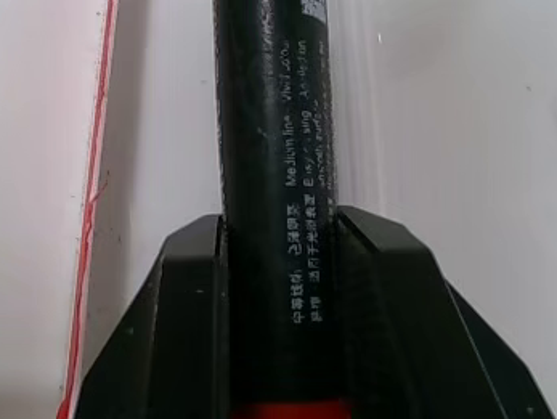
Of the spot at pixel (520, 142) and the spot at pixel (275, 161), nearest the camera position is the spot at pixel (275, 161).
The spot at pixel (275, 161) and the spot at pixel (422, 304) sit about 3 centimeters from each other.
Seen from the camera, the spot at pixel (458, 342) lies at a depth of 7 centimeters.
